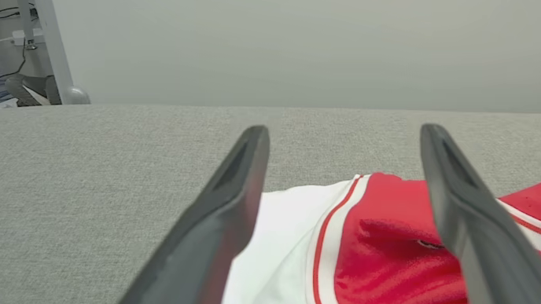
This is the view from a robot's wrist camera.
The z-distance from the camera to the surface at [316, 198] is 11.7 inches.
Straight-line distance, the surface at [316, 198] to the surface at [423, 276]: 3.8 inches.
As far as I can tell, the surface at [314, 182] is 12.8 inches from the camera.
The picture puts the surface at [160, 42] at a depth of 26.1 inches.
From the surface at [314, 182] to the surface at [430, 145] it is 9.3 inches.
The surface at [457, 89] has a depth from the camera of 25.7 inches.
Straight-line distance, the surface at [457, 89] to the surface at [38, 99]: 33.3 inches.
